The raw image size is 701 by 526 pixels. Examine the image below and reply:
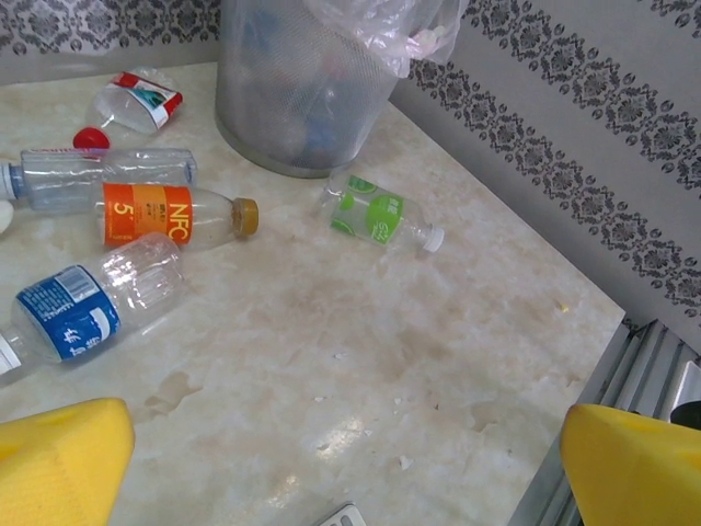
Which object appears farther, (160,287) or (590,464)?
(160,287)

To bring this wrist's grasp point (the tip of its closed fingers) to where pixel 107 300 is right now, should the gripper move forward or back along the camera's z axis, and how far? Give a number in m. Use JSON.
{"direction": "forward", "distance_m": 0.235}

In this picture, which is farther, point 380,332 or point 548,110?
point 548,110

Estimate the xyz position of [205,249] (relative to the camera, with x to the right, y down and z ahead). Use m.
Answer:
(-0.145, -0.018, 0.454)

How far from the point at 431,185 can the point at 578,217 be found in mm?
247

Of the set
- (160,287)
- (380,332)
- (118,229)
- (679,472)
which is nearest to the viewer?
(679,472)

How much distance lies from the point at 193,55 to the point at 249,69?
0.22 meters

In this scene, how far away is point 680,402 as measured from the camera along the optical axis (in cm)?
57.1

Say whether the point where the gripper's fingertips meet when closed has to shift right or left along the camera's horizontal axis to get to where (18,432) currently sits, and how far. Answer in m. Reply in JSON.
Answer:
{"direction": "left", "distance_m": 0.057}

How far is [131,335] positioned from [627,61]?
683 mm

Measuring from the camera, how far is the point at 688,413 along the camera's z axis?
0.40 meters

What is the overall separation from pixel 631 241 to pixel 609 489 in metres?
0.69

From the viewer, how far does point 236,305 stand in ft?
1.41

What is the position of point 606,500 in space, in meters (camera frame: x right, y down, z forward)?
(0.049, 0.044, 0.080)

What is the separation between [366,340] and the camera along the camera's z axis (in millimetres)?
458

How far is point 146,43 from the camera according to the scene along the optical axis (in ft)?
1.89

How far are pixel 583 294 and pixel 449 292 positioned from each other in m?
0.25

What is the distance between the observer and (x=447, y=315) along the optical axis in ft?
1.71

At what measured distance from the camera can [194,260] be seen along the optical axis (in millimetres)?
444

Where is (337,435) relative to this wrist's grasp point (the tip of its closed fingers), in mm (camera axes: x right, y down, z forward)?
(-6, 117, 292)

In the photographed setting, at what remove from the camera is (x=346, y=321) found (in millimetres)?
464

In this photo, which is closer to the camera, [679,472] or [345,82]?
[679,472]

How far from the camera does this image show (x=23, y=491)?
0.06 m

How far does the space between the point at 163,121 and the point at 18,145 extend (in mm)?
154

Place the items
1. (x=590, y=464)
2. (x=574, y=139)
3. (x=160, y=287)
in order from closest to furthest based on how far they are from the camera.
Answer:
(x=590, y=464) < (x=160, y=287) < (x=574, y=139)

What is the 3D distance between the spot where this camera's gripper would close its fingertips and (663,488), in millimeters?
56

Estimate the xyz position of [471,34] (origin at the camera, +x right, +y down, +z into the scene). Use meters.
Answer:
(0.207, -0.375, 0.690)
